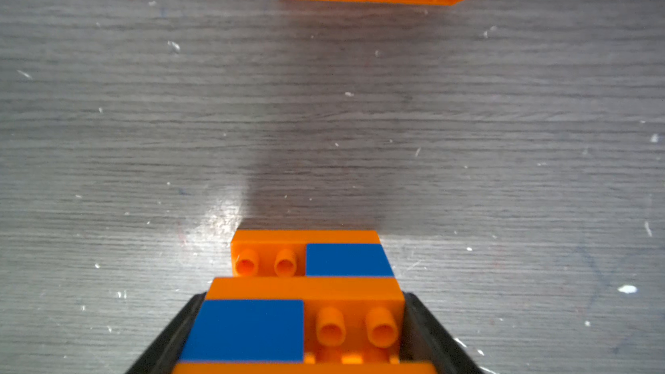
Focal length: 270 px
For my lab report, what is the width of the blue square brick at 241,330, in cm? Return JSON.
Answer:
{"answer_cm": 1.6}
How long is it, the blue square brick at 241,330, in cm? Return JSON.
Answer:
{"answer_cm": 3.1}
